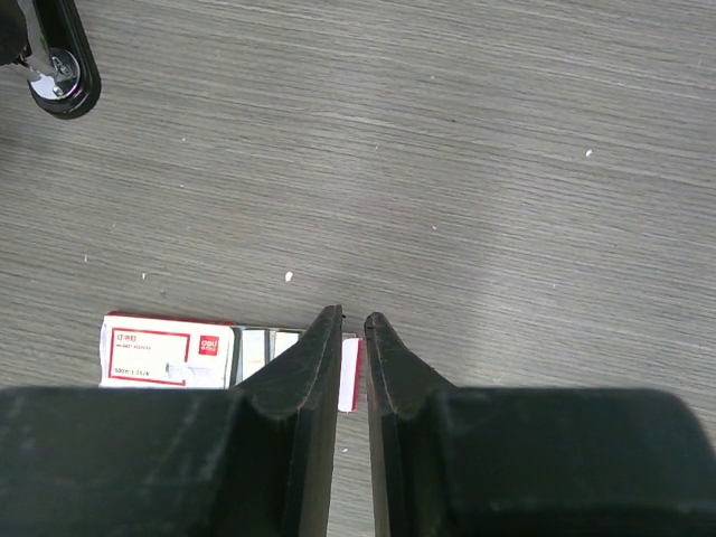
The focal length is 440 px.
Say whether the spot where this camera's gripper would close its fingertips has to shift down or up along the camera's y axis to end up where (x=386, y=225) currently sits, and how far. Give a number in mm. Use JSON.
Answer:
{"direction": "up", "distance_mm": 41}

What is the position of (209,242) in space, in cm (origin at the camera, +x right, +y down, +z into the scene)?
(-8.2, -1.4, 23.9)

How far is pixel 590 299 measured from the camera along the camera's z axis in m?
0.229

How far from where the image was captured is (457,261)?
0.764 ft

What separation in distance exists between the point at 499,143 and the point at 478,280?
0.074 meters

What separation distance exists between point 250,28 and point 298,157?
7.8cm

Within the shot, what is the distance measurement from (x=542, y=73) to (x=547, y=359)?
15.4 cm

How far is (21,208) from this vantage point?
0.244m

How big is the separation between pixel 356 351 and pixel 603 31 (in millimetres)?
217

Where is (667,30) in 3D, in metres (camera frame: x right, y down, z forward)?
(0.165, -0.128, 0.233)

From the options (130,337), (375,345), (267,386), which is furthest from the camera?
(130,337)

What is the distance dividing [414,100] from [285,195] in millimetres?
87

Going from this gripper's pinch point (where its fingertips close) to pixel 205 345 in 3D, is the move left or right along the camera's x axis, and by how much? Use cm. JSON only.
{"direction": "left", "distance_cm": 7.7}

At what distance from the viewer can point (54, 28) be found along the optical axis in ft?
0.775

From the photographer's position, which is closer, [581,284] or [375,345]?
[375,345]

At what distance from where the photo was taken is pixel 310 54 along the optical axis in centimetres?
24.1

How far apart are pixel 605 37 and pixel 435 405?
270 millimetres

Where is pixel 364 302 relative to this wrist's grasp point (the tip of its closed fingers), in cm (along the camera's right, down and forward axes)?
(0.5, 0.0, 8.5)

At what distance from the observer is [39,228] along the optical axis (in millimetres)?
243

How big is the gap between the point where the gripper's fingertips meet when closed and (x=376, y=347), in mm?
43

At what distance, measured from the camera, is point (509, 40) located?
23.6 cm

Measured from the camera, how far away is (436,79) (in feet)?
0.778

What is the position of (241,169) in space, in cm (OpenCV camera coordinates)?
(-6.5, -5.4, 23.9)

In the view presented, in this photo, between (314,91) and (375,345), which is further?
(314,91)

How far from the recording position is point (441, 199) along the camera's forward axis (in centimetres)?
23.5

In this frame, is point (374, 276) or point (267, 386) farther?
point (374, 276)

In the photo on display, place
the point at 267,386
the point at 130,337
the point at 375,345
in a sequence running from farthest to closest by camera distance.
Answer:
1. the point at 130,337
2. the point at 375,345
3. the point at 267,386
